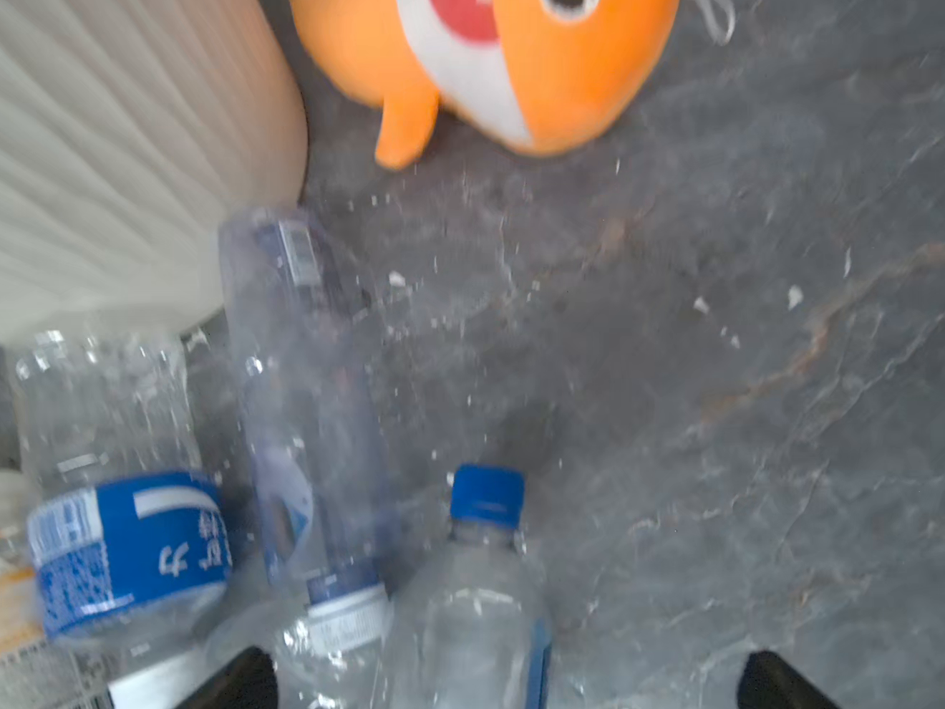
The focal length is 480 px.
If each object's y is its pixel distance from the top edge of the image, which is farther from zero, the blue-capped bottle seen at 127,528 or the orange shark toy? The blue-capped bottle.
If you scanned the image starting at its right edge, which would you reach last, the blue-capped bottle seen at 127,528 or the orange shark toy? The blue-capped bottle.
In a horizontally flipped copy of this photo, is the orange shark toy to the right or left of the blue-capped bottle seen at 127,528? Left.
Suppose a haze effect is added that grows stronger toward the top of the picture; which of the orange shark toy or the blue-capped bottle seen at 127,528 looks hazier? The orange shark toy.
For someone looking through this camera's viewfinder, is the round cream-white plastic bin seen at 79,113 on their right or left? Left.
